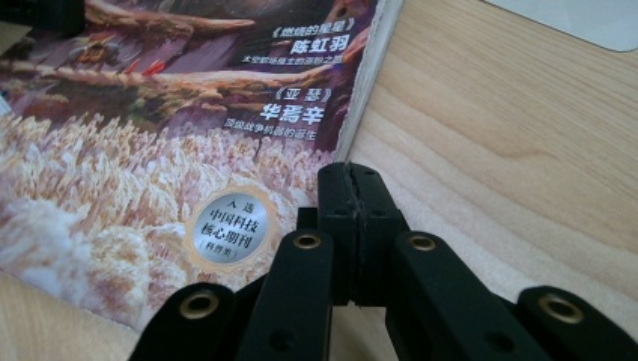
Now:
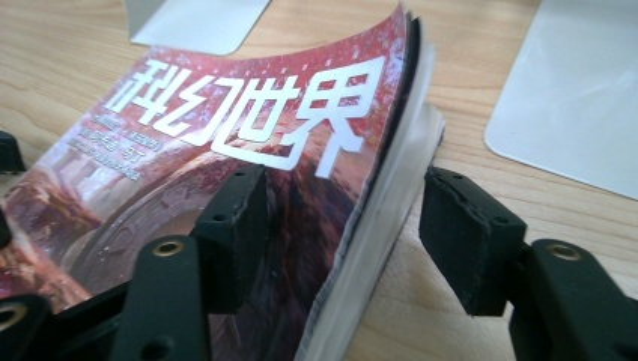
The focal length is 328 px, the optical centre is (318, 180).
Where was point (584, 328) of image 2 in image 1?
on the gripper
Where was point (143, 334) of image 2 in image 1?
on the gripper
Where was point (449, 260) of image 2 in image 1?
on the gripper
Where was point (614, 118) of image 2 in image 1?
out of view
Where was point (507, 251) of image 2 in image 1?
on the gripper
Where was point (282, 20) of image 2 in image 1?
out of view
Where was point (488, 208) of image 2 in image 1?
on the gripper
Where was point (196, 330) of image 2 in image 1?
on the gripper
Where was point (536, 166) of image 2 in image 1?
out of view
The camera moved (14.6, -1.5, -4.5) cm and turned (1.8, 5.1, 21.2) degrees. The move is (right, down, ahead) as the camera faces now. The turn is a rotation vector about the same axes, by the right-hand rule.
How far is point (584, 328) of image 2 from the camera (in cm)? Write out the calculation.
In image 1: it moves with the camera, so can't triangulate
Depth ≈ 4.9 cm
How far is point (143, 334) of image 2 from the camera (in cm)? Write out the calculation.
In image 1: it moves with the camera, so can't triangulate
Depth ≈ 4.7 cm
